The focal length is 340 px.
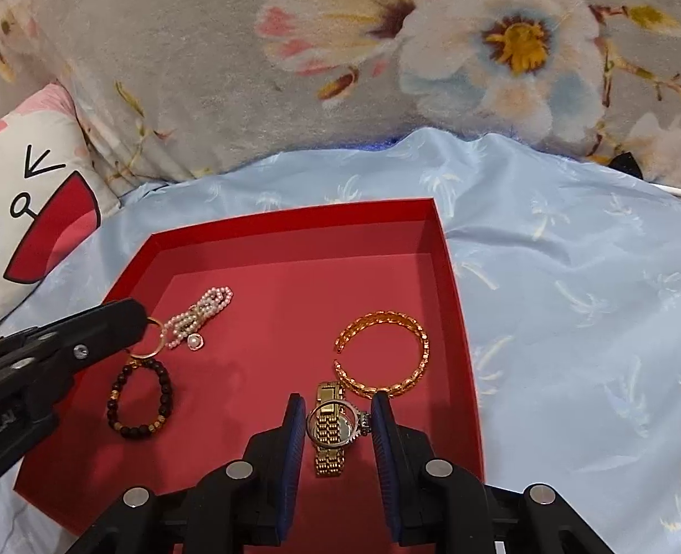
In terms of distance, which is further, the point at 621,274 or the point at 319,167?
the point at 319,167

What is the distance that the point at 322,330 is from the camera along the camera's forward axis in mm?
221

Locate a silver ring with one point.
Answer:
[334,425]

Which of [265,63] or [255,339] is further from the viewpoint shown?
[265,63]

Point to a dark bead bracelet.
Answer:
(141, 397)

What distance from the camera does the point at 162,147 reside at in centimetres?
43.6

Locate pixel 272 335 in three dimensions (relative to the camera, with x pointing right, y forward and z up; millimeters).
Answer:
(-46, 225, -39)

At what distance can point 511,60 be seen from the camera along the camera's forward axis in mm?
261

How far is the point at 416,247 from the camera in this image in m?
0.261

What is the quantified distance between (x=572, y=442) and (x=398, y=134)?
35.2 centimetres

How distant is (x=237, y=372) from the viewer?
0.206 meters

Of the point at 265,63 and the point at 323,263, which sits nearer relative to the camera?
the point at 323,263

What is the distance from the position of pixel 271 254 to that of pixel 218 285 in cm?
5.2

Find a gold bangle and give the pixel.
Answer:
[384,355]

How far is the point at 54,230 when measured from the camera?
0.366 meters

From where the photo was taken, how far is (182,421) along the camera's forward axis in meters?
0.182

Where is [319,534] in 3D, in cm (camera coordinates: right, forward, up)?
(-1.0, 12.6, -11.9)

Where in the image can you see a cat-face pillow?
(16, 214)

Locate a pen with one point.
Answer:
(675, 191)

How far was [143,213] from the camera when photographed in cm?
39.5

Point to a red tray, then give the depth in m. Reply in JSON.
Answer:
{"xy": [454, 303], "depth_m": 0.166}

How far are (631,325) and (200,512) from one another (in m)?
0.257

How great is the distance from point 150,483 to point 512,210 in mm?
327
